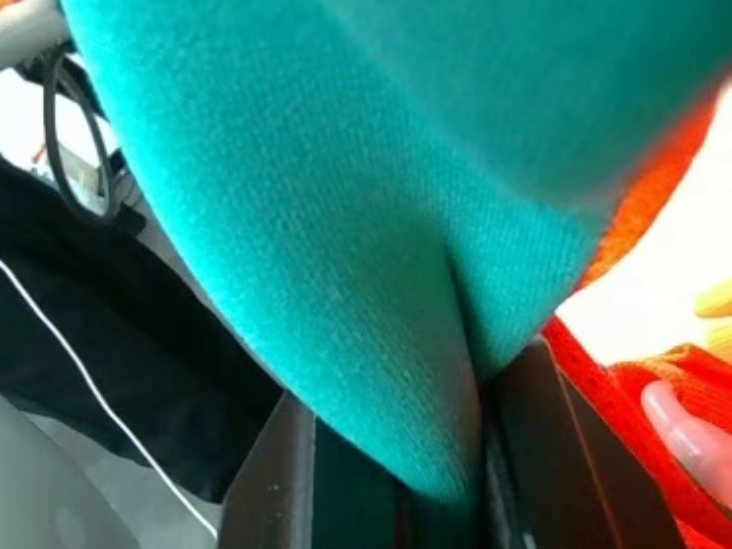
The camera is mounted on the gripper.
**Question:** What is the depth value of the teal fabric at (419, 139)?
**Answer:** 6.2 centimeters, roughly.

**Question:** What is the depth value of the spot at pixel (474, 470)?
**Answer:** 6.8 centimeters, roughly.

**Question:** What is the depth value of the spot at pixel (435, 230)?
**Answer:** 6.5 centimeters, roughly.

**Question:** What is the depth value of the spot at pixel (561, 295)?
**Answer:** 7.2 centimeters, roughly.

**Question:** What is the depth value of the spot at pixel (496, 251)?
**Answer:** 6.8 centimeters, roughly.

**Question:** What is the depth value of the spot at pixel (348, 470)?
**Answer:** 6.3 centimeters, roughly.

